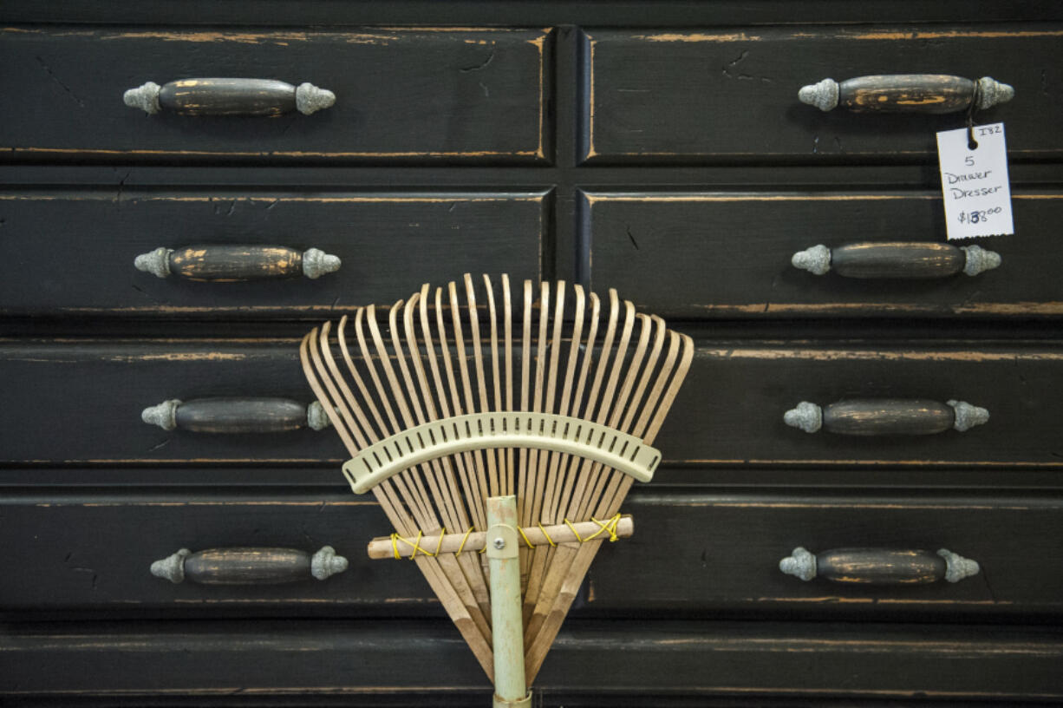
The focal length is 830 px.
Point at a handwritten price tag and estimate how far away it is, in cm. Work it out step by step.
Position in the image: (974, 183)
Edge pixels: (974, 126), (980, 235)
Size in the image = sqrt((980 - 974)^2 + (235 - 126)^2) = 109 px
True size ≈ 7.5 cm
Distance = focal length * true size / size in the image = 830 * 7.5 / 109 = 57.1 cm
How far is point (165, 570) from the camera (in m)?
0.589
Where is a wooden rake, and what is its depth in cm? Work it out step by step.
Position in the image: (501, 443)
Edge pixels: (485, 278), (526, 702)
Size in the image = sqrt((526 - 485)^2 + (702 - 278)^2) = 426 px
True size ≈ 27.9 cm
Distance = focal length * true size / size in the image = 830 * 27.9 / 426 = 54.4 cm
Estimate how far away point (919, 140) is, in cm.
57.8
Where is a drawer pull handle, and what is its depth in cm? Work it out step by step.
Position in the image: (906, 93)
Edge pixels: (798, 95), (1014, 93)
Size in the image = sqrt((1014 - 798)^2 + (95 - 93)^2) = 216 px
True size ≈ 14.5 cm
Distance = focal length * true size / size in the image = 830 * 14.5 / 216 = 55.7 cm
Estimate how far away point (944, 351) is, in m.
0.590
